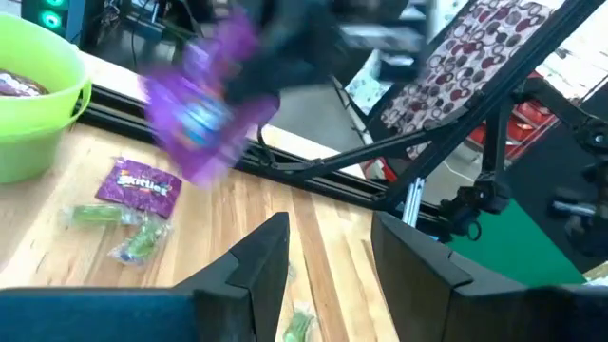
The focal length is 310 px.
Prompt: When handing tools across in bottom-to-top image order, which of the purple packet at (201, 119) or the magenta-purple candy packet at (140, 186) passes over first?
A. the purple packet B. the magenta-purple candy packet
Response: B

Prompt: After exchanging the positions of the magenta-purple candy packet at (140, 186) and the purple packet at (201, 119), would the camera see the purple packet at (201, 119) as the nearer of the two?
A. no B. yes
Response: A

